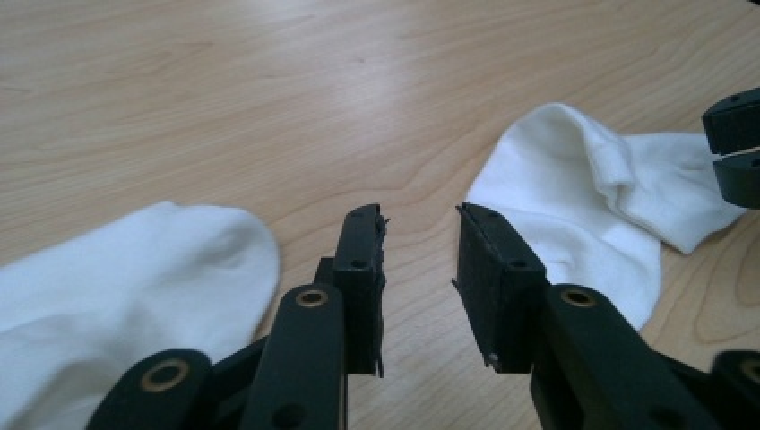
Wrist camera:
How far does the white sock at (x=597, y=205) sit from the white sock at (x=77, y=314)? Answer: 0.197 meters.
